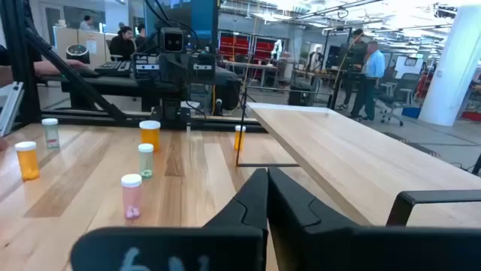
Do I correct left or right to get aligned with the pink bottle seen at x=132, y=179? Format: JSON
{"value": "left"}

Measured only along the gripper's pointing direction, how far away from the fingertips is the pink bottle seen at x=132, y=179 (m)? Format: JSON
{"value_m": 0.201}

